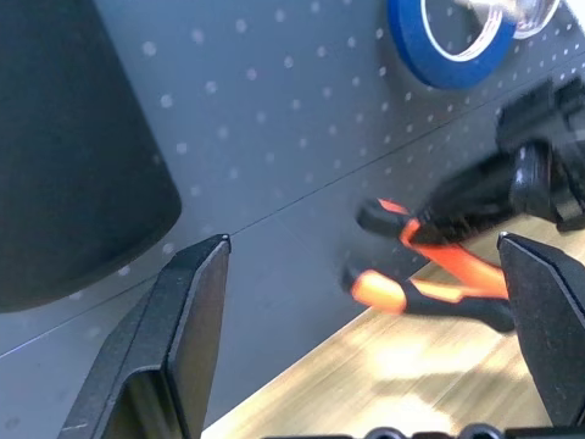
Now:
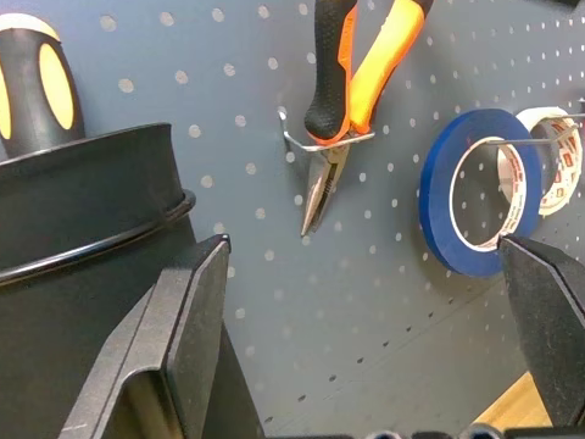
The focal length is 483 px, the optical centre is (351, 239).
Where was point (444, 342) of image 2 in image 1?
[403, 173]
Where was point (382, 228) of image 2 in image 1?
[332, 28]
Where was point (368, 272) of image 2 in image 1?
[317, 79]
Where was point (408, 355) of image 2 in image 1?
[364, 182]
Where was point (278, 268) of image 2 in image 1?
[209, 55]
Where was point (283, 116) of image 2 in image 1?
out of view
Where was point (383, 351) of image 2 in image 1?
[335, 173]
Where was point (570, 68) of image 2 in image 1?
out of view
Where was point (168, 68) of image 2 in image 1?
out of view
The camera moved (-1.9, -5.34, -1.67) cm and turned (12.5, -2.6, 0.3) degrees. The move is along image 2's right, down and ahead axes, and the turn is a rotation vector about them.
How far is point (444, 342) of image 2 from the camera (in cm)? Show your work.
In image 1: (403, 173)
Lens distortion: small
Without the rotation = (403, 173) rotated by (-12.5, 2.6, -0.3) degrees = (425, 278)
Shift in y = 278 - 342 = -64 px
Pixels from centre = 278 - 239 = 39 px
Depth = (focal length * move down - pixels from centre * move ahead) / shift = (483 * (-5.34) - 39 * (-1.67)) / (-64) = (-2579.22 - (-65.13)) / (-64) = -2514.09 / (-64) = 39.3 cm
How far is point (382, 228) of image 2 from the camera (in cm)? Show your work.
In image 1: (332, 28)
Lens distortion: small
Without the rotation = (332, 28) rotated by (-12.5, 2.6, -0.3) degrees = (354, 144)
Shift in y = 144 - 228 = -84 px
Pixels from centre = 144 - 239 = -95 px
Depth = (focal length * move down - pixels from centre * move ahead) / shift = (483 * (-5.34) - (-95) * (-1.67)) / (-84) = (-2579.22 - 158.65) / (-84) = -2737.87 / (-84) = 32.6 cm
